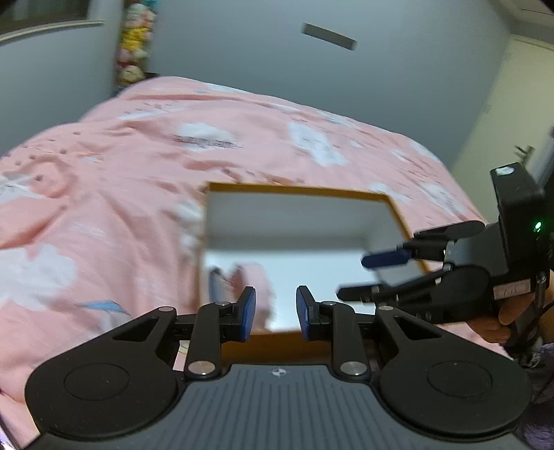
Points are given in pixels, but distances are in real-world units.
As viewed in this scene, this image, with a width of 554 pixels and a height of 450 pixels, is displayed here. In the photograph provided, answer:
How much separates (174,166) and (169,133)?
0.483 ft

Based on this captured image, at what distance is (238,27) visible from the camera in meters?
1.491

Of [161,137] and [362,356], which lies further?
[161,137]

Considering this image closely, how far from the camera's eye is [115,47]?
131.2cm

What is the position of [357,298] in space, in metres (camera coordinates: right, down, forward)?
(0.072, 0.060, 0.222)

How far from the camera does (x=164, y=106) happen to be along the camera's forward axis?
765 millimetres

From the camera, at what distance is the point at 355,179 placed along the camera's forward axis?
2.457 ft

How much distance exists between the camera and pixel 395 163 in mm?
991

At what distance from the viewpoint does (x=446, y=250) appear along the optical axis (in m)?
0.192

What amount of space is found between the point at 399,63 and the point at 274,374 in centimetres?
235.9

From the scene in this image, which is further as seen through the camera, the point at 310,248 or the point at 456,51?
the point at 456,51

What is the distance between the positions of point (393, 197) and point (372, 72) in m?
1.610

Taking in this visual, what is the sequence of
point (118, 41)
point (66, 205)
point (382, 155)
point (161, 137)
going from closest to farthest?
point (66, 205) → point (161, 137) → point (382, 155) → point (118, 41)

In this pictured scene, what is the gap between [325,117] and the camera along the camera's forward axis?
1.094m

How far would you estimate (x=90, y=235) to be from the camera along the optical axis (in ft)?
0.806

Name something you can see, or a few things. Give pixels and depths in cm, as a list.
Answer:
- box [389,205]: 40.9 cm
- pouch [255,277]: 25.7 cm

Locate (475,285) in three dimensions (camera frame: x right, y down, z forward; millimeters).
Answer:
(137, 37, 139)

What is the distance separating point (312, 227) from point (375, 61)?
6.438 feet
